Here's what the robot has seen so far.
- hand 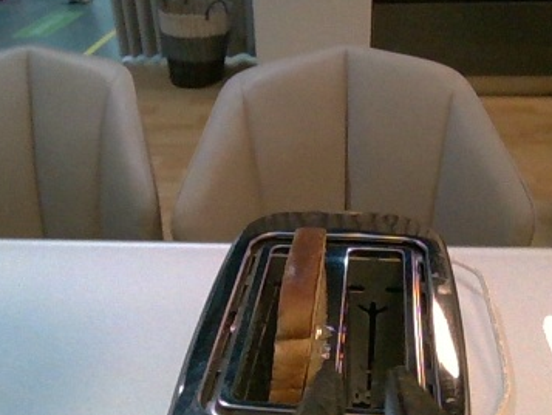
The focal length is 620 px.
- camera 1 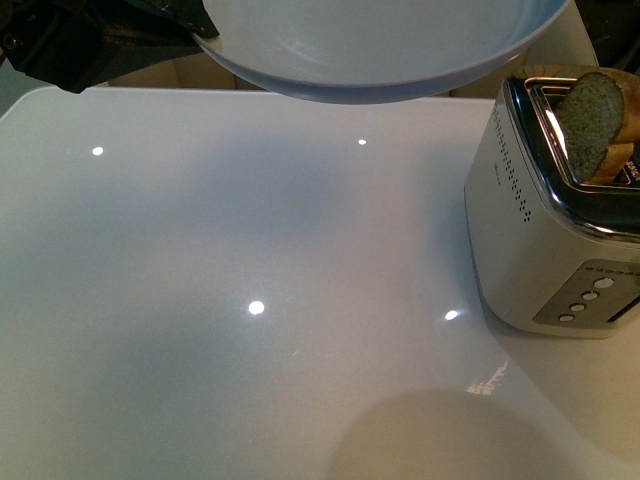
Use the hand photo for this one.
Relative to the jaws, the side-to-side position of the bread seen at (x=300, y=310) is 14 mm left.
